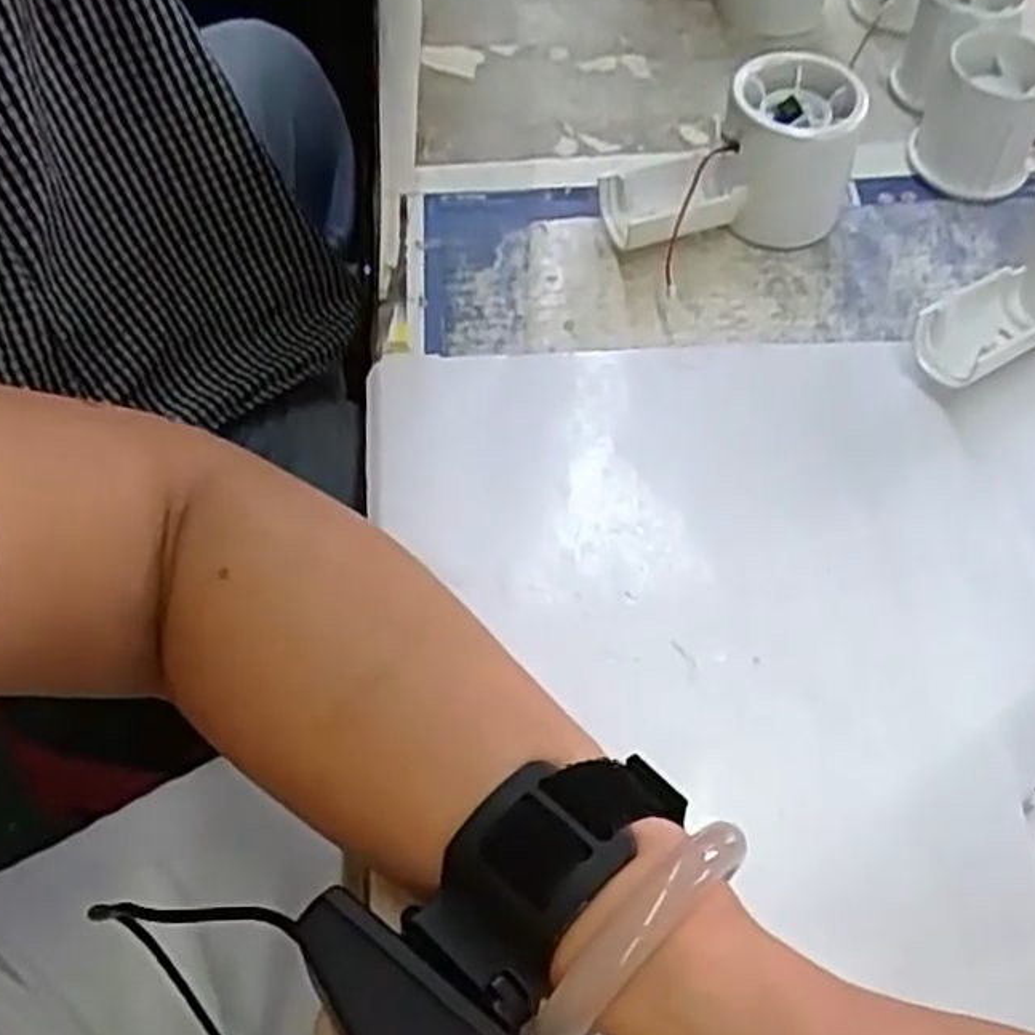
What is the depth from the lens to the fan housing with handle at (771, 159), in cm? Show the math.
Edges: (598, 179), (850, 179)
Physical size across the view ≈ 11.1 cm
Size in the image = 850 - 598 = 252 px
Focal length ≈ 1000 px
Depth = focal length * physical size / size in the image = 1000 * 11.1 / 252 = 44.0 cm
